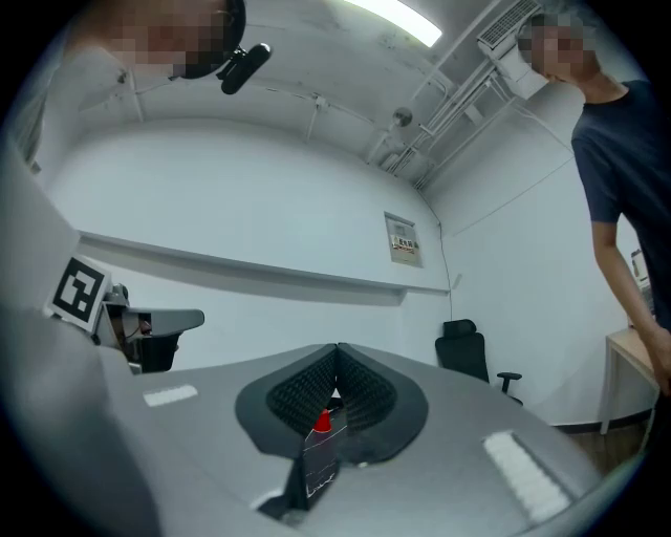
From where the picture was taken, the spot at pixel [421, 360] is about one hundred twelve centimetres away.
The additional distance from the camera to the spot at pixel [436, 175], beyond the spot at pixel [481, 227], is fifty-three centimetres.
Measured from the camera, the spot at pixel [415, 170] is one hundred eighty-three centimetres away.
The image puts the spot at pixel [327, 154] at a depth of one hundred forty-nine centimetres.
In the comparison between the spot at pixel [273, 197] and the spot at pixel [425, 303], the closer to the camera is the spot at pixel [273, 197].
